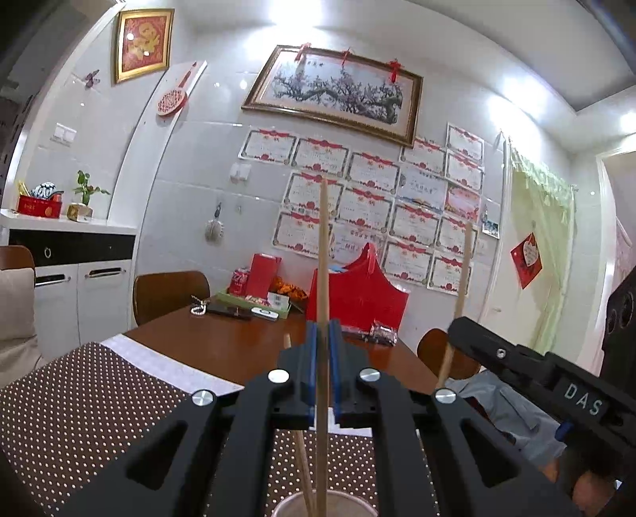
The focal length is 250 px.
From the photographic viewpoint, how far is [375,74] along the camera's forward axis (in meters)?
1.11

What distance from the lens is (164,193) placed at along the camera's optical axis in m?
1.17

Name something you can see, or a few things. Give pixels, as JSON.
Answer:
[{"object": "pink cup", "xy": [348, 507]}, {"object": "upright wooden chopstick", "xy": [322, 278]}]

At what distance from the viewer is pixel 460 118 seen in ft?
3.73

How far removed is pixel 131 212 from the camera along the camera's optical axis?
1.14 meters

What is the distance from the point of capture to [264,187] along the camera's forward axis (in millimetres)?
1167

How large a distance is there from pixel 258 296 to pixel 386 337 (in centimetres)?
57.1

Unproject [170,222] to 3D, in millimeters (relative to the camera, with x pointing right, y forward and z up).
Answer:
(-839, 1175, 249)

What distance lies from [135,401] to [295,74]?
1600 mm

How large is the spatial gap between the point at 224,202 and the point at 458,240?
1.27 m

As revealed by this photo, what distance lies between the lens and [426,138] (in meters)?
1.15

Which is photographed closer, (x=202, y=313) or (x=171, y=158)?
(x=202, y=313)

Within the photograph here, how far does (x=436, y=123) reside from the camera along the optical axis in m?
1.14

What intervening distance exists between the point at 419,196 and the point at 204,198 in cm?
113.8

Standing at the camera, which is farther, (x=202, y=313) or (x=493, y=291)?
(x=493, y=291)

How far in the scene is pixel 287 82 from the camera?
1.12 metres

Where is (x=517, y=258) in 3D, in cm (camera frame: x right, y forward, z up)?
(138.0, 129.7, 5.7)
